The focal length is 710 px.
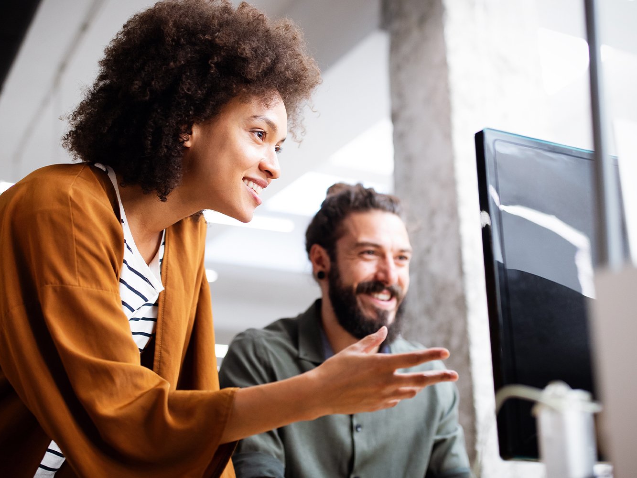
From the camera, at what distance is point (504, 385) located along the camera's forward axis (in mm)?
832

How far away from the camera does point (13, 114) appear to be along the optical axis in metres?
4.49

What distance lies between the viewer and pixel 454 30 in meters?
2.69

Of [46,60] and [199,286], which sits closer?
[199,286]

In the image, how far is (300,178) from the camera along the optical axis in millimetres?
5296

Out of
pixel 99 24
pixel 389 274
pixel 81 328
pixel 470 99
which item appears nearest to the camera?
pixel 81 328

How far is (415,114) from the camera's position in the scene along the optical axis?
2.76m

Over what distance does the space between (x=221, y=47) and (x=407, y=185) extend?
1.49m

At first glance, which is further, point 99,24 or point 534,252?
point 99,24

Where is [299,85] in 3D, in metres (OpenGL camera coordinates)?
(-0.04, 0.33, -1.54)

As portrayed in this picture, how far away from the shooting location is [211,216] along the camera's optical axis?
5.85 meters

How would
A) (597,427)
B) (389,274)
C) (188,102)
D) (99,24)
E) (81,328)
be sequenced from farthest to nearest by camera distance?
(99,24), (389,274), (188,102), (81,328), (597,427)

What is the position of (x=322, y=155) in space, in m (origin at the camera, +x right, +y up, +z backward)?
(0.03, 0.56, -4.72)

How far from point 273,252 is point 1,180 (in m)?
2.81

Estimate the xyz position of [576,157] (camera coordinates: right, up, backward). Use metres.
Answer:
(0.36, 0.11, -1.00)

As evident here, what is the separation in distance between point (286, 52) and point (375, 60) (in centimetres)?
219

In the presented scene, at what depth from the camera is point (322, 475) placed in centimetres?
161

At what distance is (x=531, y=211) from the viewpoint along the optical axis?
935 mm

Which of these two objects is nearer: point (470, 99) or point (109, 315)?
point (109, 315)

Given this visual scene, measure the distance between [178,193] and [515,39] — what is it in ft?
6.34

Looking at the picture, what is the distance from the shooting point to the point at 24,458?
43.1 inches

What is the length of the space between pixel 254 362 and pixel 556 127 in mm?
3284

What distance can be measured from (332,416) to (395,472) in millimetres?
196
